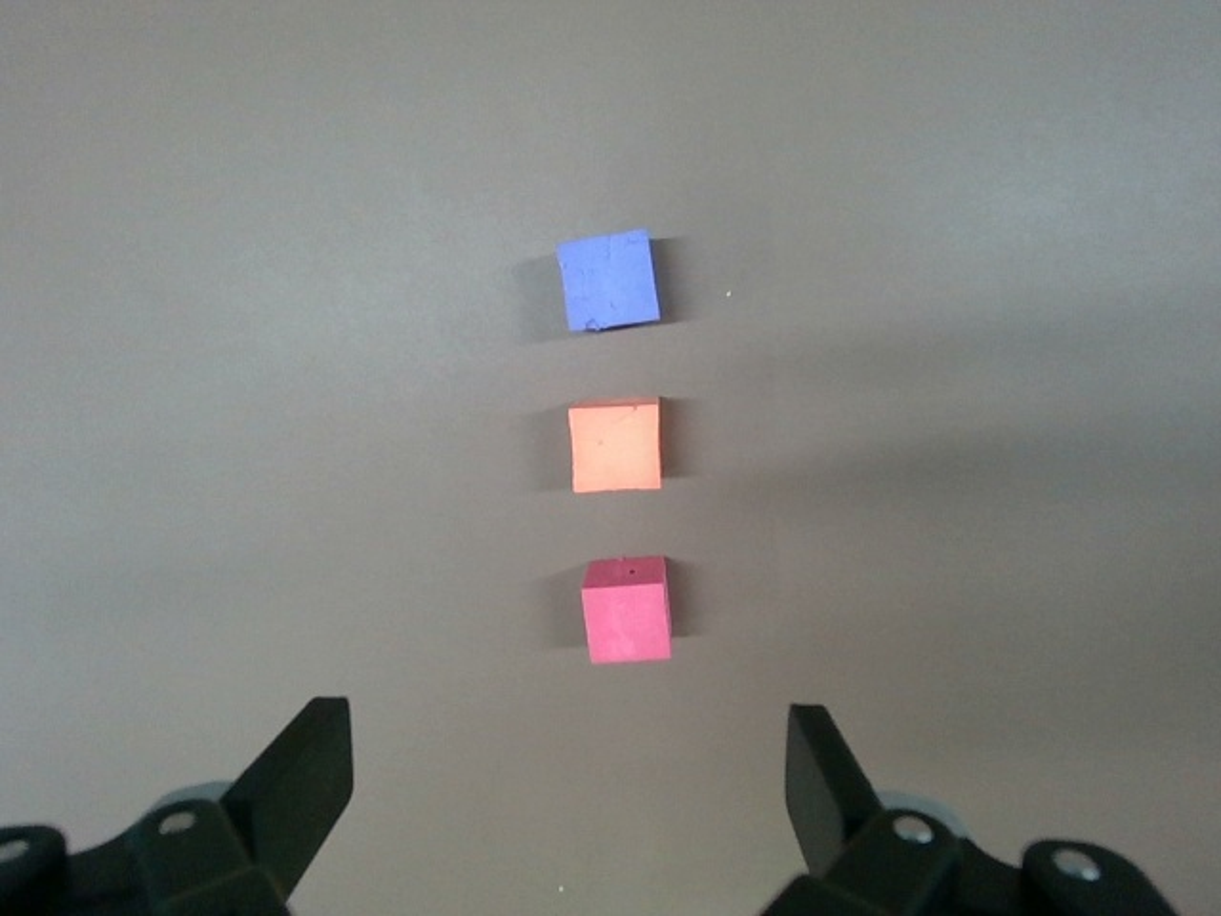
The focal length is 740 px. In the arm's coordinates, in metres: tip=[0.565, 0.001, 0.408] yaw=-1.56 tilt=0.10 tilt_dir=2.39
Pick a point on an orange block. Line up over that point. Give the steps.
Orange block: pixel (617, 445)
Spot straight below the gripper: (638, 472)
Gap right in the picture ≈ -0.014 m
Gap up in the picture ≈ 0.019 m
Picture right, in the arm's axes = (cos(yaw), sin(yaw)) = (cos(-1.56), sin(-1.56)) = (0.011, -1.000)
Picture up, in the arm's axes = (-sin(yaw), cos(yaw)) = (1.000, 0.011)
Move = gap right · picture right + gap up · picture up = -0.014 · (0.011, -1.000) + 0.019 · (1.000, 0.011) = (0.019, 0.014) m
New position = tip + move = (0.565, 0.001) + (0.019, 0.014) = (0.584, 0.015) m
Distance to move = √(0.019² + 0.014²) = 0.024 m
Already lined up (within 0.02 m)? 0.024 ≥ 0.02, so no
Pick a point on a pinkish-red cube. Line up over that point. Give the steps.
Pinkish-red cube: pixel (628, 609)
Spot straight below the gripper: (638, 472)
Gap right in the picture ≈ -0.008 m
Gap up in the picture ≈ -0.101 m
Picture right, in the arm's axes = (cos(yaw), sin(yaw)) = (cos(-1.56), sin(-1.56)) = (0.011, -1.000)
Picture up, in the arm's axes = (-sin(yaw), cos(yaw)) = (1.000, 0.011)
Move = gap right · picture right + gap up · picture up = -0.008 · (0.011, -1.000) + (-0.101) · (1.000, 0.011) = (-0.101, 0.007) m
New position = tip + move = (0.565, 0.001) + (-0.101, 0.007) = (0.464, 0.008) m
Distance to move = √((-0.101)² + 0.007²) = 0.101 m
Already lined up (within 0.02 m)? 0.101 ≥ 0.02, so no
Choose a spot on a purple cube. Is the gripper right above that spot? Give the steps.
Purple cube: pixel (611, 281)
Spot straight below the gripper: (638, 472)
Gap right in the picture ≈ -0.015 m
Gap up in the picture ≈ 0.129 m
Picture right, in the arm's axes = (cos(yaw), sin(yaw)) = (cos(-1.56), sin(-1.56)) = (0.011, -1.000)
Picture up, in the arm's axes = (-sin(yaw), cos(yaw)) = (1.000, 0.011)
Move = gap right · picture right + gap up · picture up = -0.015 · (0.011, -1.000) + 0.129 · (1.000, 0.011) = (0.129, 0.016) m
New position = tip + move = (0.565, 0.001) + (0.129, 0.016) = (0.694, 0.017) m
Distance to move = √(0.129² + 0.016²) = 0.130 m
Lined up (within 0.02 m)? 0.130 ≥ 0.02, so no
